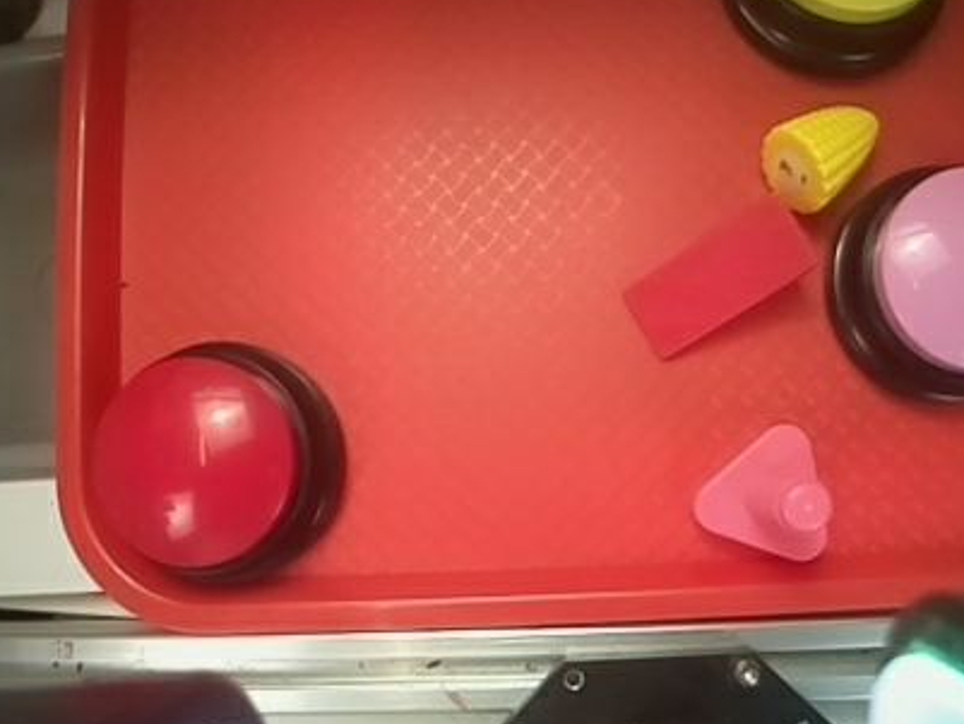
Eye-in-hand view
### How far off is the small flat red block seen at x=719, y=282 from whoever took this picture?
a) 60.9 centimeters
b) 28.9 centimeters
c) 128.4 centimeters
b

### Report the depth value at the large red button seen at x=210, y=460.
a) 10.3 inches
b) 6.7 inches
a

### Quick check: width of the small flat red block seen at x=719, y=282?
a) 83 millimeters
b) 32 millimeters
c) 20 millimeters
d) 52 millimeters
b

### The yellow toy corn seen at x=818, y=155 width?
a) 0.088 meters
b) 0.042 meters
b

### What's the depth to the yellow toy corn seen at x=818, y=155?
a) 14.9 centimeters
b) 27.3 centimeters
b

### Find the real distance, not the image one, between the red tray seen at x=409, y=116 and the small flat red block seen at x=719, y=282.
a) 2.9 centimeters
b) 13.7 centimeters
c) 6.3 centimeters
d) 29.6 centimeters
b

